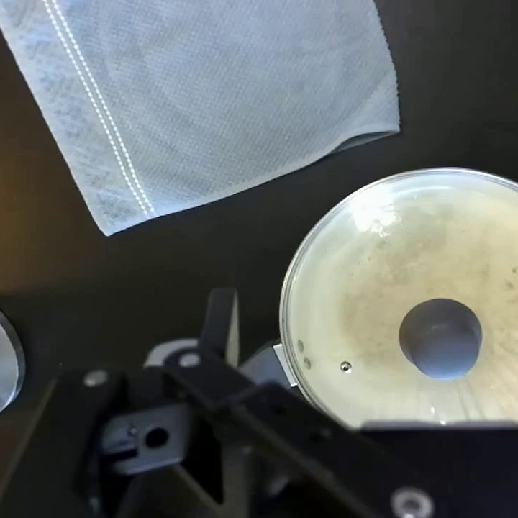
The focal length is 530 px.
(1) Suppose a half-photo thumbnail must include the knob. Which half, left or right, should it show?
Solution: right
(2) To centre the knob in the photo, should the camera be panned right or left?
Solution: right
